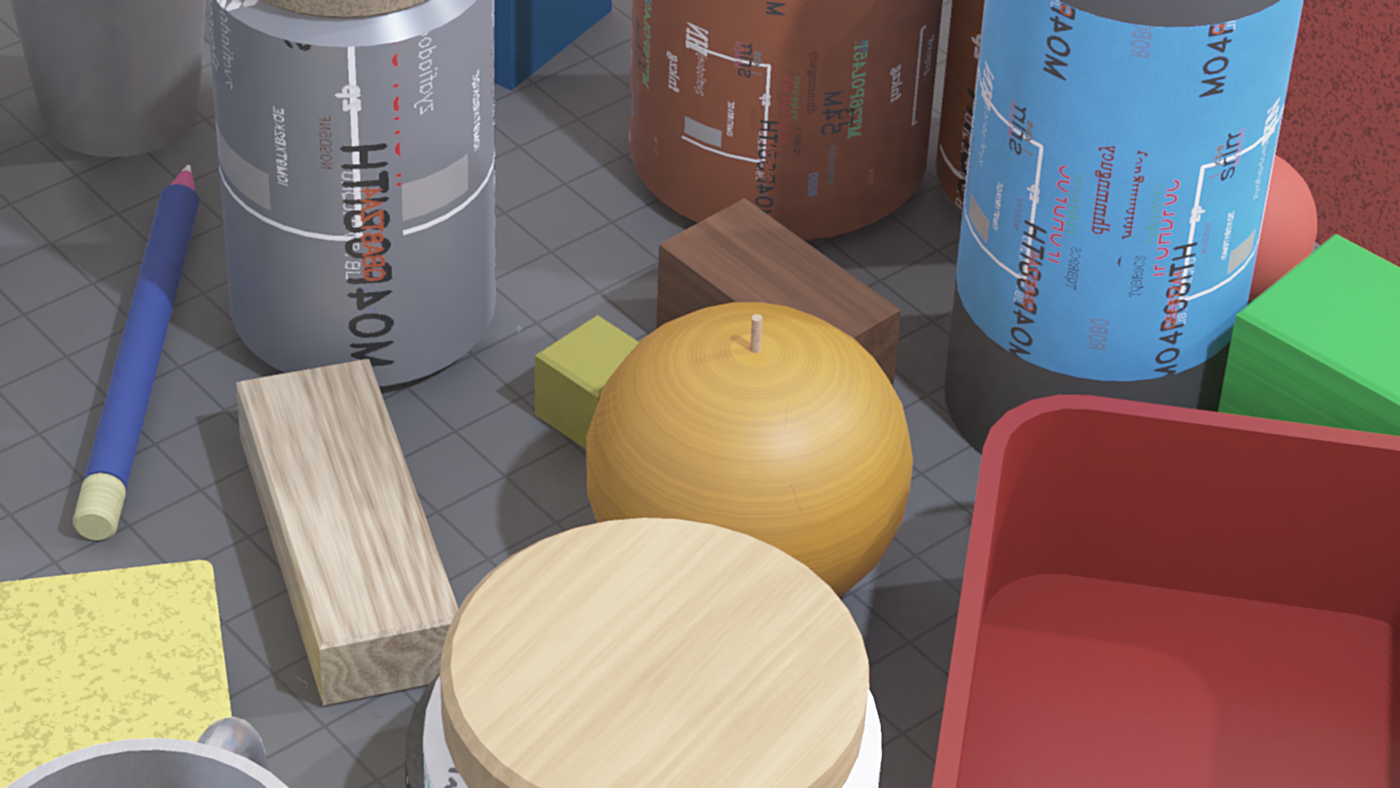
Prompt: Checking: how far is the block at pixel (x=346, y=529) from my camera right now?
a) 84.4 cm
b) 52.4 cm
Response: a) 84.4 cm

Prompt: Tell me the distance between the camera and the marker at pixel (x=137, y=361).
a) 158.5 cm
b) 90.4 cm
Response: b) 90.4 cm

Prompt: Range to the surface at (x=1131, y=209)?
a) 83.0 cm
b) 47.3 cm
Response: a) 83.0 cm

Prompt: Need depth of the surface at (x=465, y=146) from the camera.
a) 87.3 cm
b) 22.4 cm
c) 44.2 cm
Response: a) 87.3 cm

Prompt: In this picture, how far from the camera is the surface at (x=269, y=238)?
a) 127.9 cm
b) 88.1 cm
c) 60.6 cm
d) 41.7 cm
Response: b) 88.1 cm

